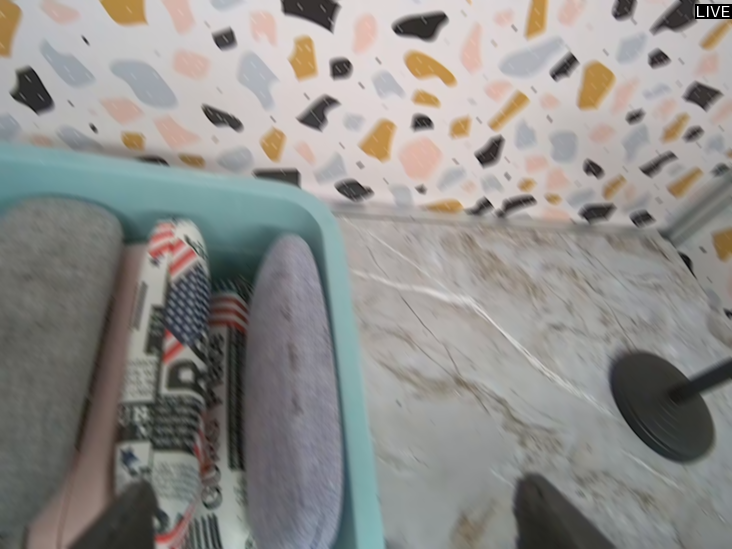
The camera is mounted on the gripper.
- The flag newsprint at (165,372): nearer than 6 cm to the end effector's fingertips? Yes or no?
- No
